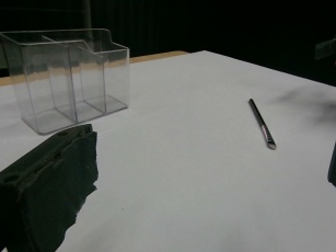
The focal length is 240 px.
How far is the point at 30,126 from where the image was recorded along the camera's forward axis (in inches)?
11.53

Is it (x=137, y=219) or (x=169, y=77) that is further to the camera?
(x=169, y=77)

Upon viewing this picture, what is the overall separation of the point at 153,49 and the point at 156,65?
234.4 cm

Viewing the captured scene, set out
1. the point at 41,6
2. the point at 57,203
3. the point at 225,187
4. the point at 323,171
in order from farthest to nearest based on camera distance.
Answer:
the point at 41,6, the point at 323,171, the point at 225,187, the point at 57,203

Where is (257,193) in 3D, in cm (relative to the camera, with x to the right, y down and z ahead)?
(8.8, 6.6, 22.4)

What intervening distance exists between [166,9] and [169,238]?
1643 mm

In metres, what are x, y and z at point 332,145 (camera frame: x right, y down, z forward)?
(0.231, 0.027, 0.312)

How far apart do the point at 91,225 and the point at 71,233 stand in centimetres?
1.4

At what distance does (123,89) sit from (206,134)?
0.433 ft

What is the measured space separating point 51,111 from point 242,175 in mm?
223

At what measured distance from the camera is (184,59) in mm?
632

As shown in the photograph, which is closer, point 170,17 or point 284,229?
point 284,229

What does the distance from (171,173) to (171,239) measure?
0.074m

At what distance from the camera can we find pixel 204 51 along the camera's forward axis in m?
0.741

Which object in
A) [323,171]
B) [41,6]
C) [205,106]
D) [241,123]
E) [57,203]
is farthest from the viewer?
[41,6]

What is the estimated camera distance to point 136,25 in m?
2.510

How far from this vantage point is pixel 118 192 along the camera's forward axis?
8.50 inches

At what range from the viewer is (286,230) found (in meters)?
0.189

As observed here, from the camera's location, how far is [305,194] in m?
0.226

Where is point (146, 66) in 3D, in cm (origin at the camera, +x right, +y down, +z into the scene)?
(-4.9, -13.8, 55.8)

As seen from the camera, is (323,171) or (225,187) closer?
(225,187)

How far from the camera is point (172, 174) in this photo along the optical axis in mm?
240

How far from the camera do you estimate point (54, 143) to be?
74mm
